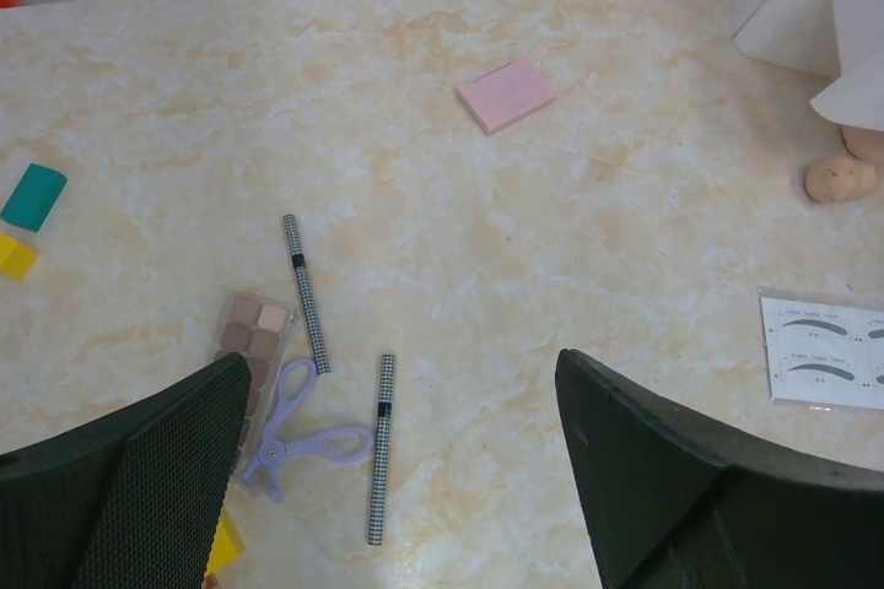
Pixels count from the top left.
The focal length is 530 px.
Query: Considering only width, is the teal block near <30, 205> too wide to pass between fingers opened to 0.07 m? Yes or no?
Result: No
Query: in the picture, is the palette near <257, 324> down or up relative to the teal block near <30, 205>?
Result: down
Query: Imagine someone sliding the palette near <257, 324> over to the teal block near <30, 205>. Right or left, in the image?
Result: left
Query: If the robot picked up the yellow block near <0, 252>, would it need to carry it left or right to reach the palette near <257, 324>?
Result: right
